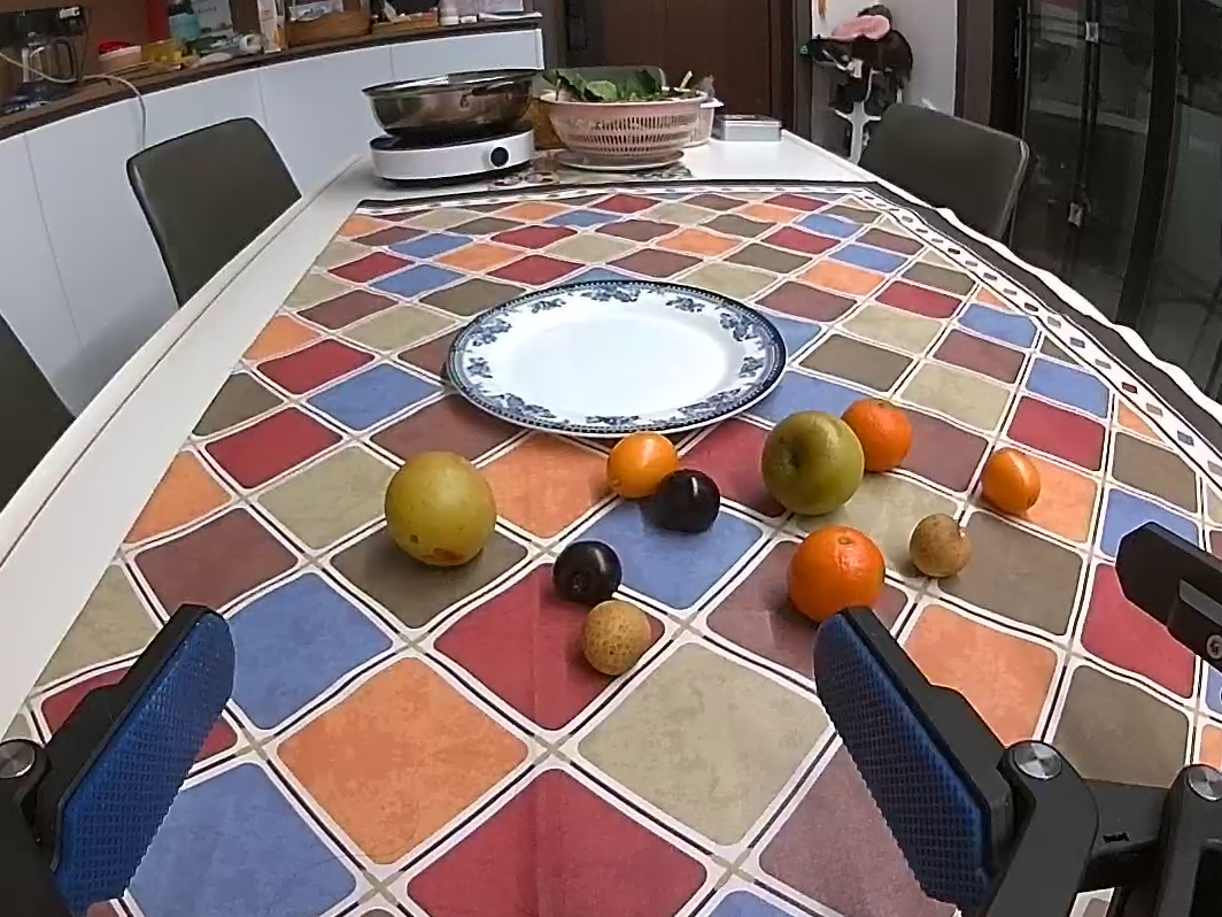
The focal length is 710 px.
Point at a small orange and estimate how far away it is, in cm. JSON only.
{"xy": [643, 462], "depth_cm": 33.0}
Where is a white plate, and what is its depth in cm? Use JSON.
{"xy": [618, 353], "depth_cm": 47.4}
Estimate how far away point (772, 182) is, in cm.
90.3
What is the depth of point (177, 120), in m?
1.435
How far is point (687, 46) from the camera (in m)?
2.345
